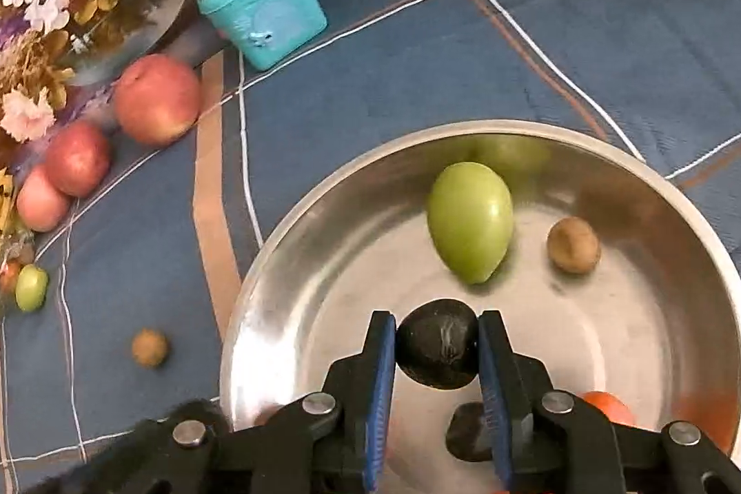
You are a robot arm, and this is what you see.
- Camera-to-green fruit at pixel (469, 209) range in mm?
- 177 mm
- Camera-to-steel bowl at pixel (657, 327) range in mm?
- 162 mm
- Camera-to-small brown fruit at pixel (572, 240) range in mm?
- 170 mm
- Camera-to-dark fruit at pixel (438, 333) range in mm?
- 112 mm
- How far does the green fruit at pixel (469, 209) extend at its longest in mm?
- 53 mm
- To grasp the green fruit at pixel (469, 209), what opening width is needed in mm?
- 37 mm
